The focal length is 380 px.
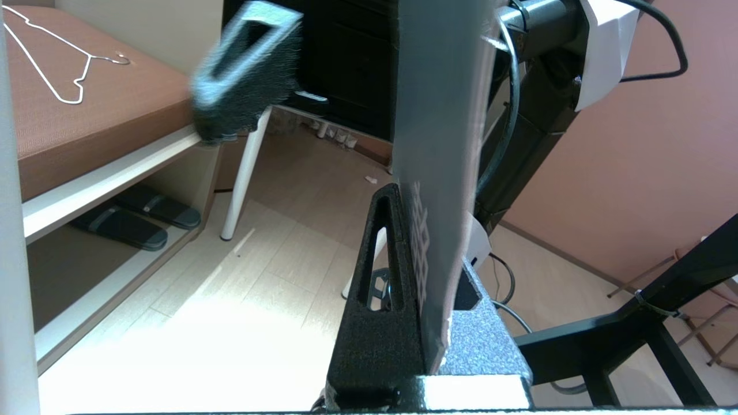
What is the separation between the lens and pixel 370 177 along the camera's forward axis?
79.20 inches

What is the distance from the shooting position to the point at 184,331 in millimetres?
1005

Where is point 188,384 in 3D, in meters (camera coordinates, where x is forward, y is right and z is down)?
(0.913, -0.443, 0.402)

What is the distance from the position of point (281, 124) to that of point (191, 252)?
0.940 m

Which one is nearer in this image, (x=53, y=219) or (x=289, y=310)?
(x=53, y=219)

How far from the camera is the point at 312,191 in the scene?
67.03 inches

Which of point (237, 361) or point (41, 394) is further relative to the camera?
point (237, 361)

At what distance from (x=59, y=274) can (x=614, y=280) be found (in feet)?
8.693

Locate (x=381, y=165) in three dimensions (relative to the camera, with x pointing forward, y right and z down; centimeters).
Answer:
(216.1, 6.5, -30.6)

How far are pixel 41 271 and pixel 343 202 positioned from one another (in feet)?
3.594

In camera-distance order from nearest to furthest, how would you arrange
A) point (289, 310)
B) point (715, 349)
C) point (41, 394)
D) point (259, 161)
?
1. point (41, 394)
2. point (289, 310)
3. point (259, 161)
4. point (715, 349)

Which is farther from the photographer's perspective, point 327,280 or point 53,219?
point 327,280

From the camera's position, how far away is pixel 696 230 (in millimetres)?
2008

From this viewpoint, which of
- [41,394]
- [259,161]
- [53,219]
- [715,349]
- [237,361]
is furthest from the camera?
[715,349]

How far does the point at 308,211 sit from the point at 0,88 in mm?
1268

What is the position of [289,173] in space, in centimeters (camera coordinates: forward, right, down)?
(172.5, -36.8, -20.6)

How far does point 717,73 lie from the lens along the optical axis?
1625 mm

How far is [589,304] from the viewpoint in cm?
205.7

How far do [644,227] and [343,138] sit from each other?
1.738 metres

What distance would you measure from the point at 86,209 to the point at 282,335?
2.094 ft

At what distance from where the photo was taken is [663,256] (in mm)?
2130

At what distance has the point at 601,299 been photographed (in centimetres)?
213.6

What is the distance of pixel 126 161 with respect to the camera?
0.767 metres
